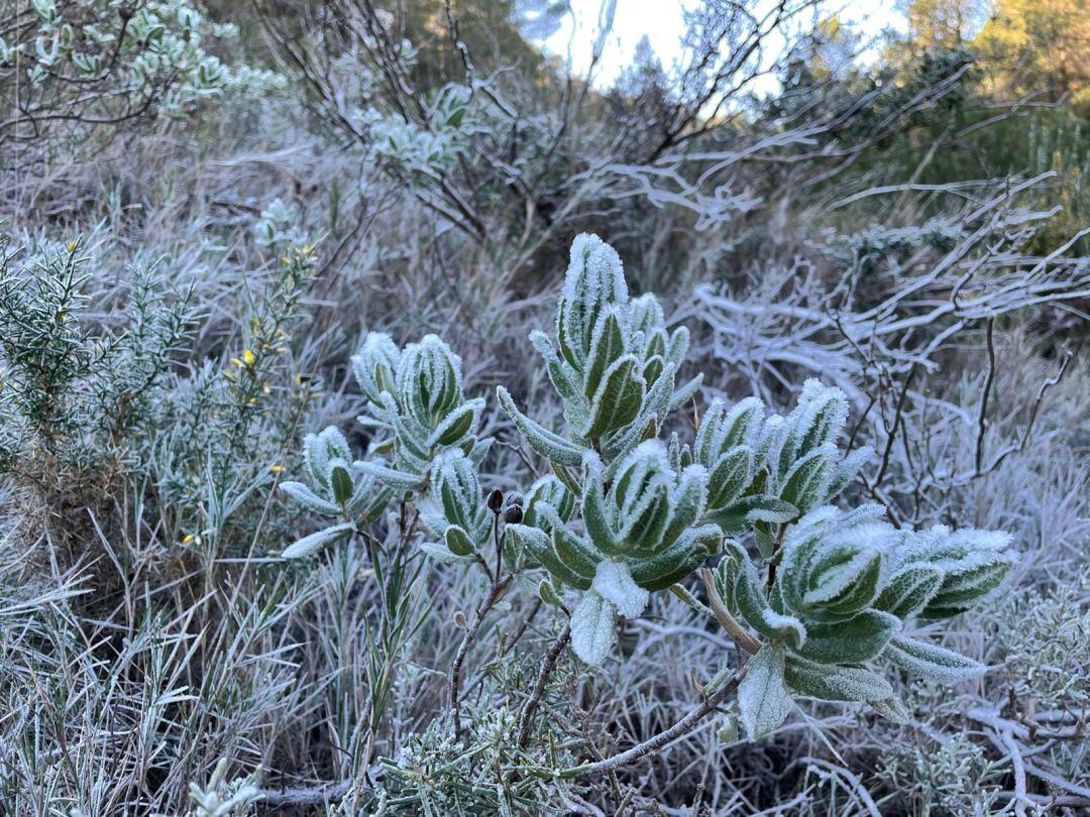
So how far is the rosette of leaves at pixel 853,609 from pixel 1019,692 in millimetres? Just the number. 366
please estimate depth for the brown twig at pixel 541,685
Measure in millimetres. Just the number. 491
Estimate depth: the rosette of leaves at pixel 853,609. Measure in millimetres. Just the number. 386
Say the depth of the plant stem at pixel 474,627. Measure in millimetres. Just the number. 499
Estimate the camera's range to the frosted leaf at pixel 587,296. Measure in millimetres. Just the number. 445
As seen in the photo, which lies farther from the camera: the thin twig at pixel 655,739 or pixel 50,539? pixel 50,539
